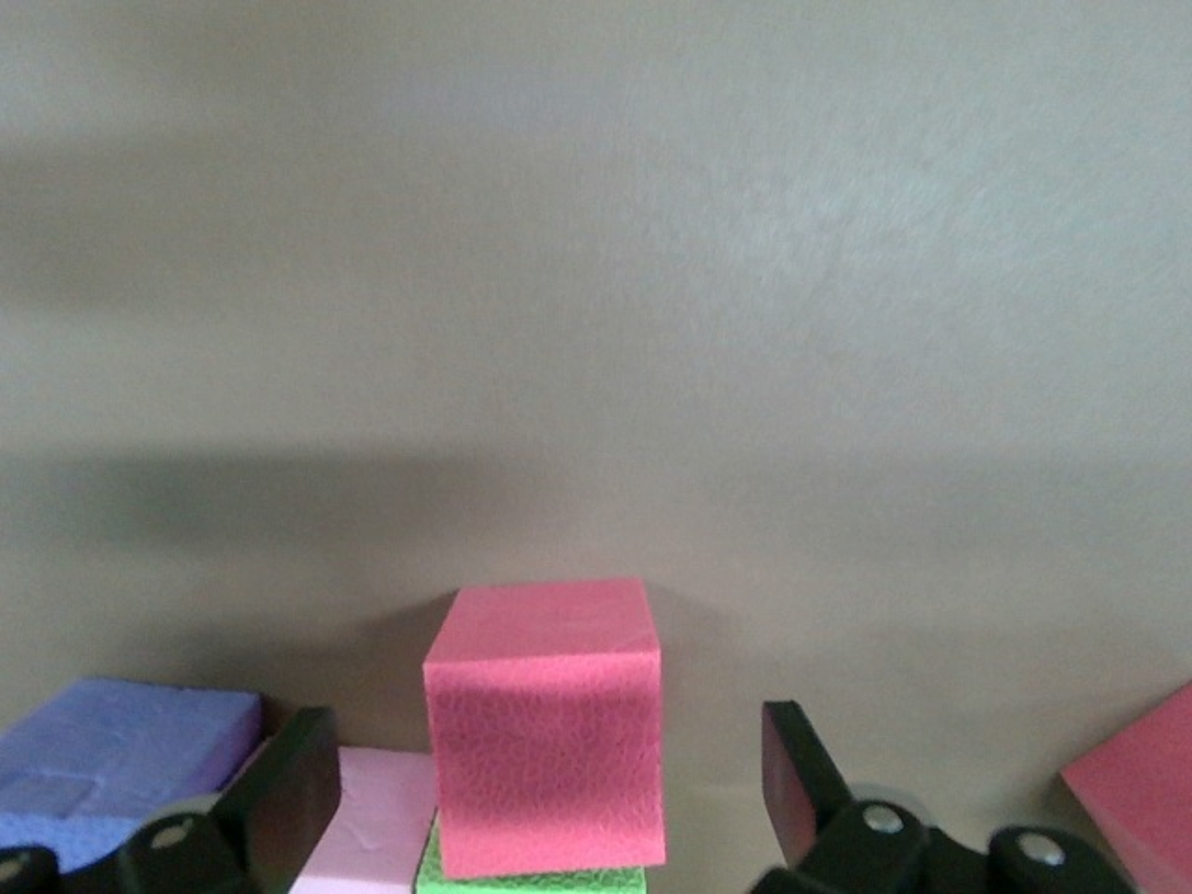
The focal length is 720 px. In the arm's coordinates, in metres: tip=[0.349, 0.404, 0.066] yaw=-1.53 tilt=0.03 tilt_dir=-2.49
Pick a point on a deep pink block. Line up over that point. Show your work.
Deep pink block: pixel (544, 723)
Where the gripper would land: (554, 692)
Offset right in the picture ~ -0.002 m
Offset up in the picture ~ -0.008 m
Picture right, in the arm's axes = (cos(yaw), sin(yaw)) = (cos(-1.53), sin(-1.53)) = (0.041, -0.999)
Picture up, in the arm's axes = (-sin(yaw), cos(yaw)) = (0.999, 0.041)
Move = offset right * picture right + offset up * picture up = -0.002 * (0.041, -0.999) + (-0.008) * (0.999, 0.041) = (-0.008, 0.002) m
Goal = tip + move = (0.349, 0.404) + (-0.008, 0.002) = (0.341, 0.406) m
Distance to move = sqrt((-0.008)**2 + 0.002**2) = 0.008 m
Lined up already (within 0.02 m)? 0.008 < 0.02, so yes
